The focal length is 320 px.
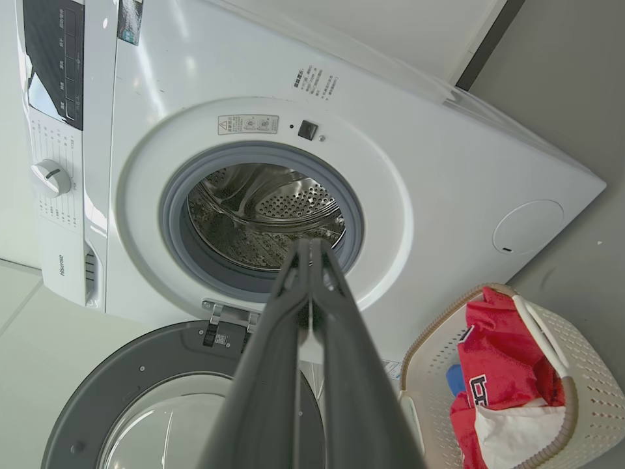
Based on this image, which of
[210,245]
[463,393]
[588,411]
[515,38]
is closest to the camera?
[588,411]

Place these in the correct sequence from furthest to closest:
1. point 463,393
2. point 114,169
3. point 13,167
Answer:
1. point 13,167
2. point 463,393
3. point 114,169

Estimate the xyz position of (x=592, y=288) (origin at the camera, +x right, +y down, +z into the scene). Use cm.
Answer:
(43.3, 8.4, 49.2)

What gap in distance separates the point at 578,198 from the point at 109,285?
0.814 meters

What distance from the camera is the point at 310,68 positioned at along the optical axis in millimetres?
369

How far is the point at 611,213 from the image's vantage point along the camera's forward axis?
0.496 meters

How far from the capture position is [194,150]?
0.448 m

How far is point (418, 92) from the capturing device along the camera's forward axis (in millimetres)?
394

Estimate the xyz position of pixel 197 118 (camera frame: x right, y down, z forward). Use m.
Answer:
(-0.153, -0.154, 0.418)

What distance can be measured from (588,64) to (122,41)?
0.794m

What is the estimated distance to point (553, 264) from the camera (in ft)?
1.850

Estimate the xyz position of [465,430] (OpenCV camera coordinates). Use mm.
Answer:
(235, 303, 493)

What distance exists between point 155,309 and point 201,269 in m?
0.139

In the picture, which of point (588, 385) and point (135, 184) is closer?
point (588, 385)

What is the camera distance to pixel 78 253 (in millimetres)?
543

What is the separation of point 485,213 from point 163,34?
50.0 cm

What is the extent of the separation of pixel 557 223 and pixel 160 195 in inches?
25.20

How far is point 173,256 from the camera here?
0.577 metres

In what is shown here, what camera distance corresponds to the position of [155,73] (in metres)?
0.369

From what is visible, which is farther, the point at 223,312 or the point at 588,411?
the point at 223,312

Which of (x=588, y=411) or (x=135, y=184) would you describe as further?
(x=135, y=184)

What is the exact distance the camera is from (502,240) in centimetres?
54.1

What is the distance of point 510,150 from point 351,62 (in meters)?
0.251
